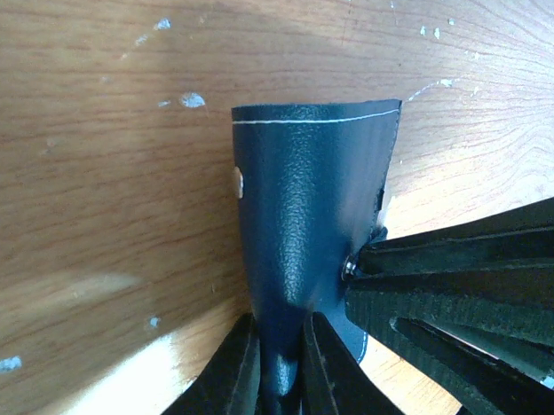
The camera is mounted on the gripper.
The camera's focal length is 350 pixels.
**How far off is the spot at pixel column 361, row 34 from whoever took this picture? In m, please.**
0.12

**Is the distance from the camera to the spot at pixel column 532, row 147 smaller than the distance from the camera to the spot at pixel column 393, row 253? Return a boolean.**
false

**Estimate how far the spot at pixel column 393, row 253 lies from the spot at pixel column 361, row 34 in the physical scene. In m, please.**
0.08

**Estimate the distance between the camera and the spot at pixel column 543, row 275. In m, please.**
0.07

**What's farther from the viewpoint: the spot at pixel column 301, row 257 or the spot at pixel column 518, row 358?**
spot at pixel column 518, row 358

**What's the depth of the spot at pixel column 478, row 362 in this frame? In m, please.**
0.09

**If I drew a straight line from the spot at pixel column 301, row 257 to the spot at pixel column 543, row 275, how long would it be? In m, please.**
0.05

